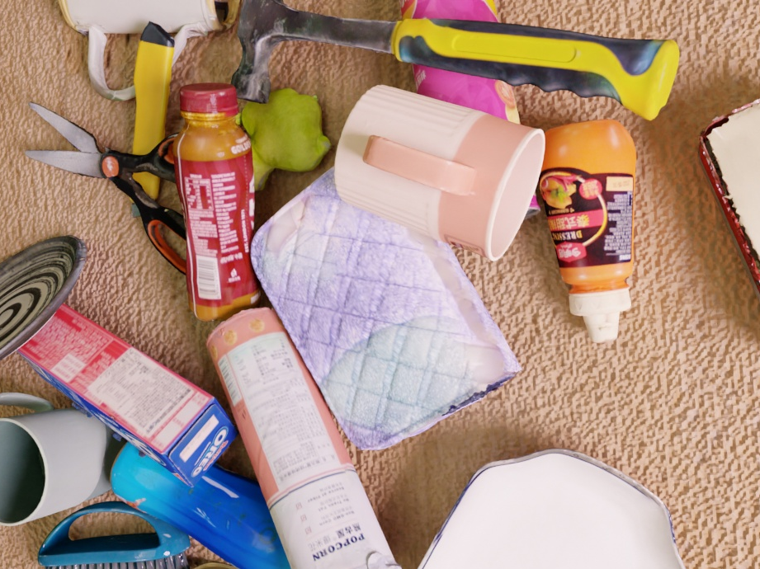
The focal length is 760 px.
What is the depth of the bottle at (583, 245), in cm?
51.8
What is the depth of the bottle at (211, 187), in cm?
57.0
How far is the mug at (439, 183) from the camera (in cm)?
45.2
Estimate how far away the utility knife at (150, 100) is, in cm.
64.3
